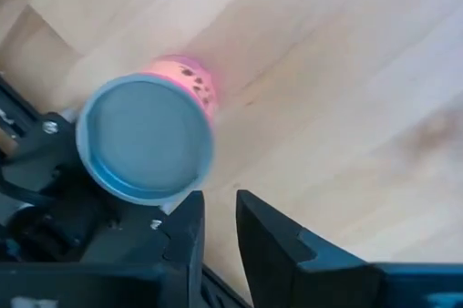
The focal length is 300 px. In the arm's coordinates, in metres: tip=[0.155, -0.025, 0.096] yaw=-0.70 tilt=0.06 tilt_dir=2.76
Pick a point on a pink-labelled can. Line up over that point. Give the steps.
Pink-labelled can: pixel (145, 121)
Going straight down, the gripper lands at: (215, 166)
Error right in the image: about -0.033 m
Error up in the image: about 0.021 m
Image right, in the arm's axes = (cos(yaw), sin(yaw)) = (cos(-0.70), sin(-0.70)) = (0.765, -0.644)
Image up, in the arm's axes = (-sin(yaw), cos(yaw)) = (0.644, 0.765)
Move = error right * image right + error up * image up = -0.033 * (0.765, -0.644) + 0.021 * (0.644, 0.765) = (-0.012, 0.037) m
Goal = tip + move = (0.155, -0.025) + (-0.012, 0.037) = (0.143, 0.012) m
Length of the move = sqrt((-0.012)^2 + 0.037^2) = 0.039 m
Lined up before the move (within 0.02 m)? 0.039 >= 0.02, so no
